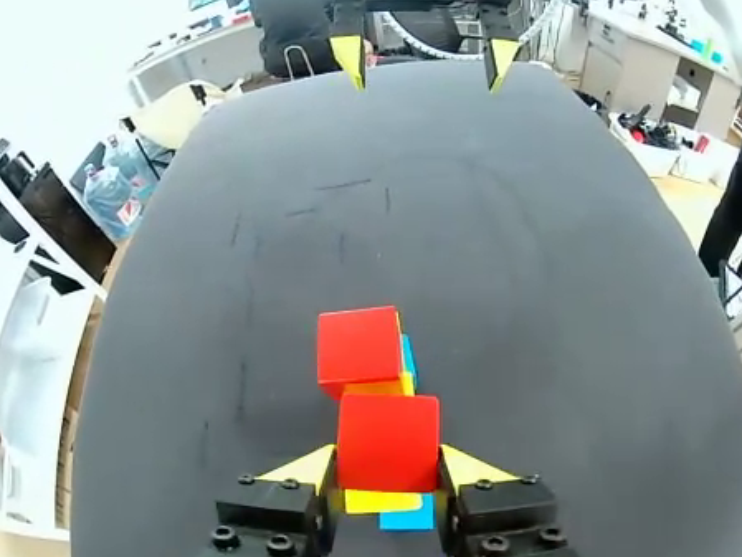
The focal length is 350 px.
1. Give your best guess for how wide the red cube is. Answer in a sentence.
The width of the red cube is 1.2in.
